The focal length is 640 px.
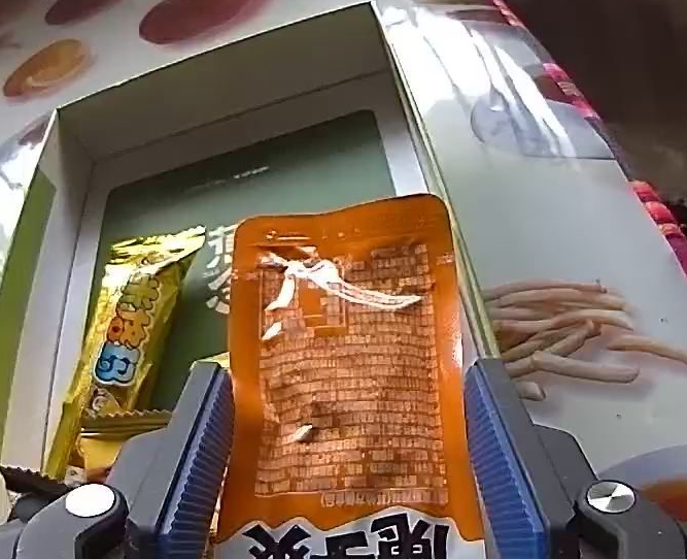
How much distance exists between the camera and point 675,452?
0.138m

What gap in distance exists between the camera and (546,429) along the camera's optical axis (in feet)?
0.310

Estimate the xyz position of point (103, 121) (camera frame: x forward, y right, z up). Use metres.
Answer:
(0.258, -0.105, 0.067)

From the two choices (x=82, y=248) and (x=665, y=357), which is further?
(x=82, y=248)

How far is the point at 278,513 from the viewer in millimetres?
125

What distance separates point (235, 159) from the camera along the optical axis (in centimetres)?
25.1

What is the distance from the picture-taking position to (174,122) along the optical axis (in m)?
0.263

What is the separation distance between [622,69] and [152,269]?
450 millimetres

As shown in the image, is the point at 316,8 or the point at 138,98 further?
the point at 316,8

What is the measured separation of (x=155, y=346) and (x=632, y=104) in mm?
461

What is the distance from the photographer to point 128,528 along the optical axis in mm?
77

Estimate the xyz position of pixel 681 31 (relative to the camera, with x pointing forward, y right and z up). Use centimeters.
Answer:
(42.9, 27.3, 19.2)

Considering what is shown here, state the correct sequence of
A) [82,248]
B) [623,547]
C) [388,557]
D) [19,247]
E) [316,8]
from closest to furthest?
[623,547], [388,557], [19,247], [82,248], [316,8]

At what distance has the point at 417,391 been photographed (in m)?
0.131

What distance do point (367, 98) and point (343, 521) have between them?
176 mm

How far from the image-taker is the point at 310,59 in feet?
0.821

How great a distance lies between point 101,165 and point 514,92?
0.595ft

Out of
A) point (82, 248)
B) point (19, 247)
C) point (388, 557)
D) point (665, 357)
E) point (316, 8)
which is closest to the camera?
point (388, 557)

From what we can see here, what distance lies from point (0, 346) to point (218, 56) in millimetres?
142

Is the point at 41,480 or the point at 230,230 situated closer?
the point at 41,480

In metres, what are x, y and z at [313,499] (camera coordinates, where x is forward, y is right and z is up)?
(0.125, -0.006, -0.045)

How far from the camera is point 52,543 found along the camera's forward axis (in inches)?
2.76

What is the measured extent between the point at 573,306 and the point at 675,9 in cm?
39.1
